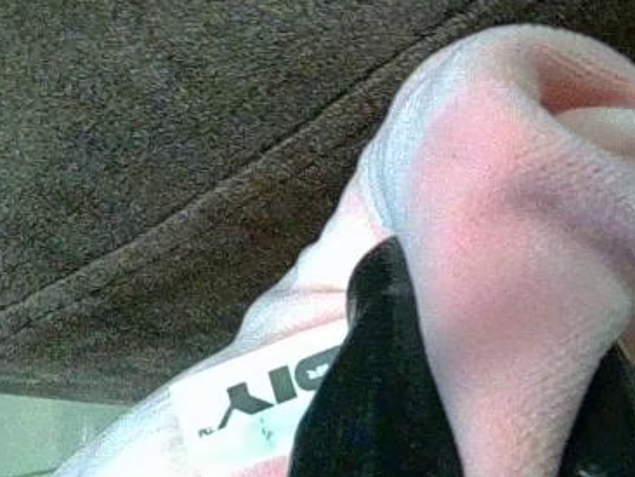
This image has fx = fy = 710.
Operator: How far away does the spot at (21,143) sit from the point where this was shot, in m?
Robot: It's roughly 0.150m from the lens.
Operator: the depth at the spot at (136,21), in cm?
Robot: That's 12.8cm.
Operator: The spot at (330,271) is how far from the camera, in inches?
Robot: It's roughly 4.9in from the lens.
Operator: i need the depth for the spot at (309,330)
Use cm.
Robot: I'd estimate 12.0cm.
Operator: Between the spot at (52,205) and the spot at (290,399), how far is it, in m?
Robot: Best guess: 0.077m.
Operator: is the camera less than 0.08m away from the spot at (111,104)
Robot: no
